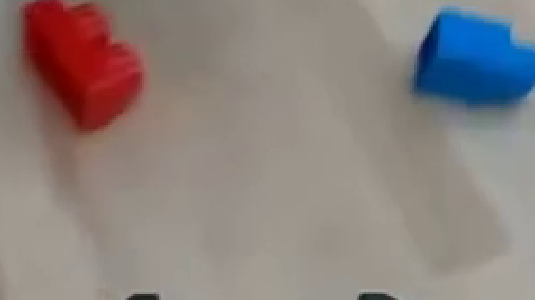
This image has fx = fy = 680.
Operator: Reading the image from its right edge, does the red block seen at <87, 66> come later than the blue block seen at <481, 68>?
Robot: yes
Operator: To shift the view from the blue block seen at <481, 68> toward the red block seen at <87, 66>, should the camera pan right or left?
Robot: left
